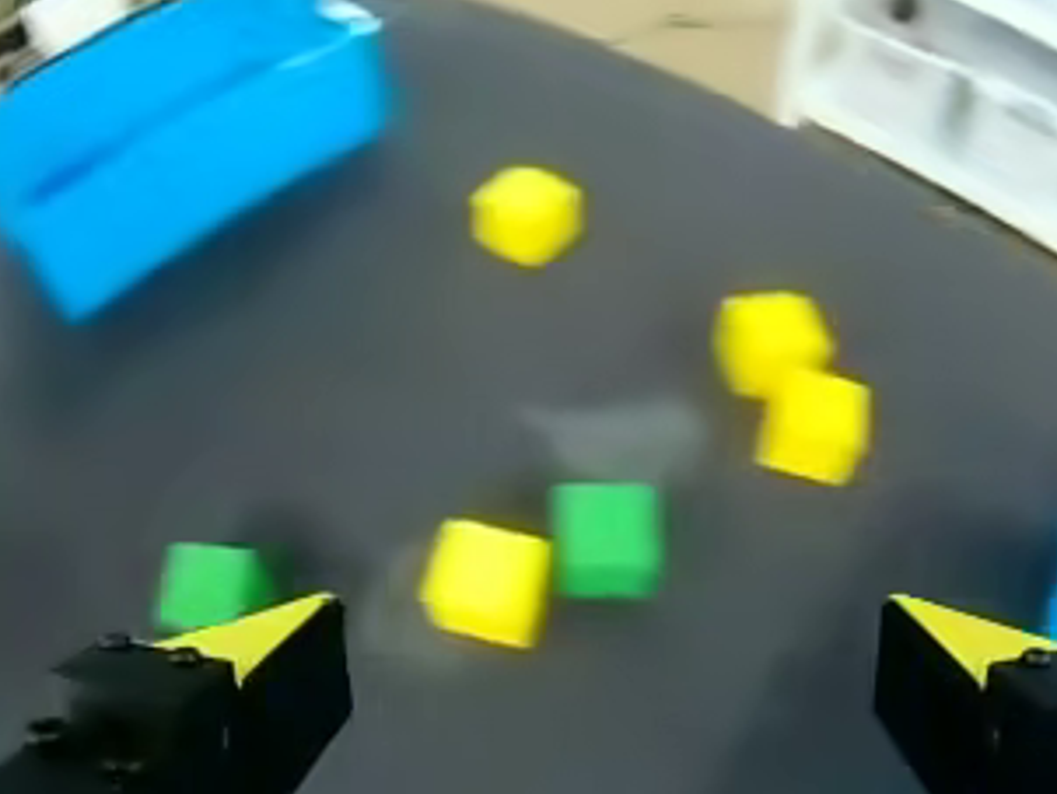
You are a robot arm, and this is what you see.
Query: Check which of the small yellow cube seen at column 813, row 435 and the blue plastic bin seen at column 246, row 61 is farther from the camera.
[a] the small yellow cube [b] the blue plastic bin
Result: b
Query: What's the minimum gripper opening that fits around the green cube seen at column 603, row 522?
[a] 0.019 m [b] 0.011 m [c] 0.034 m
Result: c
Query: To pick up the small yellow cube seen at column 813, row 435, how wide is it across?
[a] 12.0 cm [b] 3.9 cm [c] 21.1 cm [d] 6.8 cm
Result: b
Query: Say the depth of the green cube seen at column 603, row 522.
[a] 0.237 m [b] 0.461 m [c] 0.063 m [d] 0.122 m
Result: a
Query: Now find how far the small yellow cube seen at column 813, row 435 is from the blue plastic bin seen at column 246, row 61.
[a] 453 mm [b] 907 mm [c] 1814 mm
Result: a
